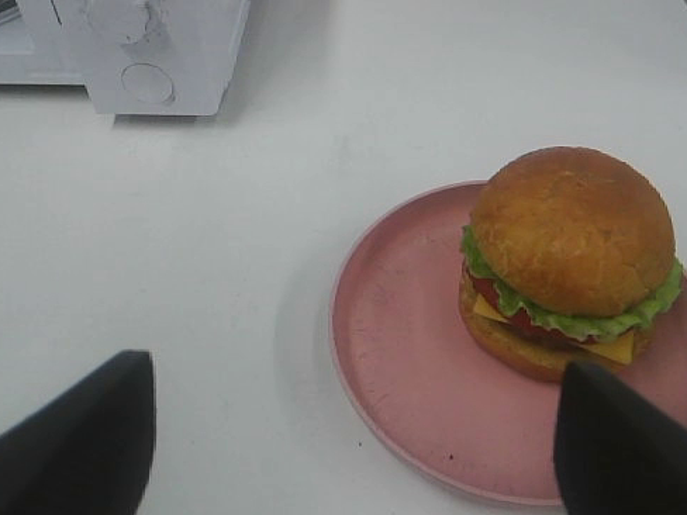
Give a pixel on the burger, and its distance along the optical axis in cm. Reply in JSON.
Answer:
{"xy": [569, 262], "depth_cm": 32.5}

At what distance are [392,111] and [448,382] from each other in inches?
9.37

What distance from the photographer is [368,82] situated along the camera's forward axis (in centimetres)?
56.0

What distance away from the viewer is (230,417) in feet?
1.253

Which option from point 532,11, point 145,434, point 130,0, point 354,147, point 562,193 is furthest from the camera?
point 532,11

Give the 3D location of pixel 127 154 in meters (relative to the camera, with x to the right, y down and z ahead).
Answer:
(-0.159, -0.076, 0.521)

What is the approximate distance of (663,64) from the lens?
0.559m

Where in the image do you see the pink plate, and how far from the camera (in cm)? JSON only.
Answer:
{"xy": [399, 348], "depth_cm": 39.3}

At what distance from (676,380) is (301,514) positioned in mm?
203

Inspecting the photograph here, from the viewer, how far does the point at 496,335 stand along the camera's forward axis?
0.367m

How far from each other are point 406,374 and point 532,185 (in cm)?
12.3

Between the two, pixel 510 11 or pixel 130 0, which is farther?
pixel 510 11

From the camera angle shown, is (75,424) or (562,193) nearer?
(75,424)

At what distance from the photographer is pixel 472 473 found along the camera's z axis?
13.73 inches

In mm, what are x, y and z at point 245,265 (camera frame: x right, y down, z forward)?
(-62, 5, 447)

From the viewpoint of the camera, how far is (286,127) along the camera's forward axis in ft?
1.740

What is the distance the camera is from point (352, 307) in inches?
16.00

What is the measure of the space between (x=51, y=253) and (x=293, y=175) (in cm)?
16.6

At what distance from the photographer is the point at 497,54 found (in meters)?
0.576
